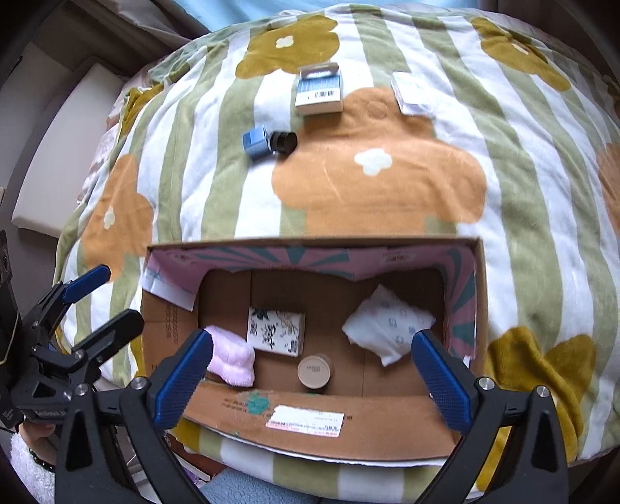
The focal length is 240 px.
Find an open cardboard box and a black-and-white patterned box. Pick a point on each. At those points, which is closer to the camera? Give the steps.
Open cardboard box: at (302, 417), depth ≈ 18.6 cm
Black-and-white patterned box: at (276, 330), depth ≈ 24.6 cm
Compare the depths: 18.6 < 24.6
Closer: open cardboard box
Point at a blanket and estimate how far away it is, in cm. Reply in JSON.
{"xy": [387, 186], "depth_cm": 24.6}
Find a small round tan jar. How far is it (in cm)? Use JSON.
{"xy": [315, 371], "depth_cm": 22.5}
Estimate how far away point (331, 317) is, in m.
0.248
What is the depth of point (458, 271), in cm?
17.2
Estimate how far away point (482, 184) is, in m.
0.208
